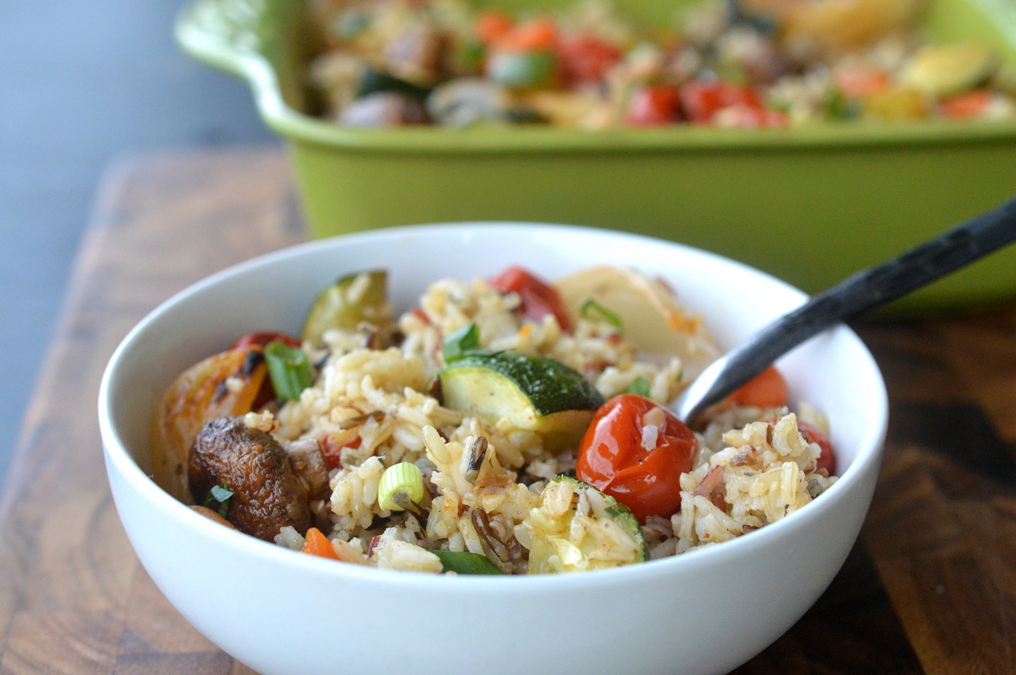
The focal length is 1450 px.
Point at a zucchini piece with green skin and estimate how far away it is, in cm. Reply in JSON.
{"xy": [521, 394], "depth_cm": 28.2}
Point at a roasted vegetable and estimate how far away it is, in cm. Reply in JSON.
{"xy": [641, 312], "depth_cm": 33.1}
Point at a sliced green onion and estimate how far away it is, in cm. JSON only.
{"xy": [465, 562], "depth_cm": 25.6}
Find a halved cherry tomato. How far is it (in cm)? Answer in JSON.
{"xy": [633, 460], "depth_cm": 27.1}
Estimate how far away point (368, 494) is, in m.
0.268
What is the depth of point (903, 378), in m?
0.378
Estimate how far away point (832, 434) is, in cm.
29.8
